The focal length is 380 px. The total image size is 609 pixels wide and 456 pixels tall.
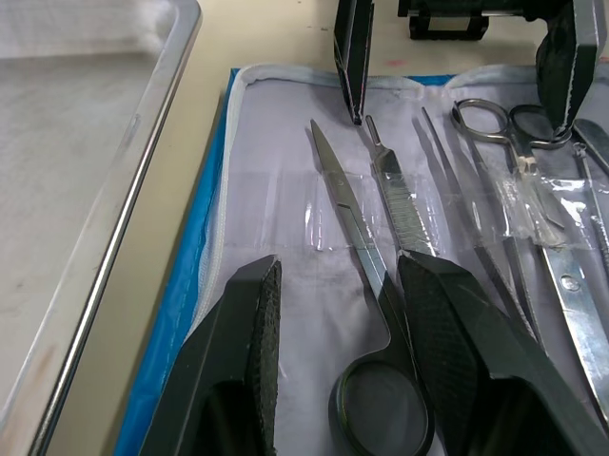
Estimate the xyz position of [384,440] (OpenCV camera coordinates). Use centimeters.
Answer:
(1.7, 4.7, 8.2)

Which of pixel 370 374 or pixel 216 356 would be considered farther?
pixel 370 374

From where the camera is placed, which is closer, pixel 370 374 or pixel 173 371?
pixel 173 371

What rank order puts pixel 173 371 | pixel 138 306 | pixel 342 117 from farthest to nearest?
pixel 342 117 > pixel 138 306 > pixel 173 371

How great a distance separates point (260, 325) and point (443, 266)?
4.3 centimetres

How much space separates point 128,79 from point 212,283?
0.135 meters

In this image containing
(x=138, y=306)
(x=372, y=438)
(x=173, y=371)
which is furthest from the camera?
(x=138, y=306)

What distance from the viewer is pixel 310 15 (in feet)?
0.669

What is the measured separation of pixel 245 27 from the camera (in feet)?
0.659

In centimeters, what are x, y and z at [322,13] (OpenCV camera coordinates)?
(0.9, -11.8, 20.5)

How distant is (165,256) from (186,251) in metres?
0.011

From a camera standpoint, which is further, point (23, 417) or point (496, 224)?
point (496, 224)

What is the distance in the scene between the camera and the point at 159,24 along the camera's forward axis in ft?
0.645

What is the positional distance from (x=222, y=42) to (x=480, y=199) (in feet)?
0.498

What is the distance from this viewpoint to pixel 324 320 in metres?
0.101

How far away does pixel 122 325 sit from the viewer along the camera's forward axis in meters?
0.109

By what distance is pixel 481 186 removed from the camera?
12.2cm

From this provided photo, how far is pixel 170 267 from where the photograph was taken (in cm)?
11.8

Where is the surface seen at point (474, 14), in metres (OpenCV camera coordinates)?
(0.077, -0.098, 0.171)

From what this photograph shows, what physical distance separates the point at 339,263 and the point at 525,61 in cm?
14.0

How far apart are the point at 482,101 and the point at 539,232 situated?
0.065 meters

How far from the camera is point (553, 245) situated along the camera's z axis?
0.107m

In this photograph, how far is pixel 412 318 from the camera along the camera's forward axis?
0.092 m
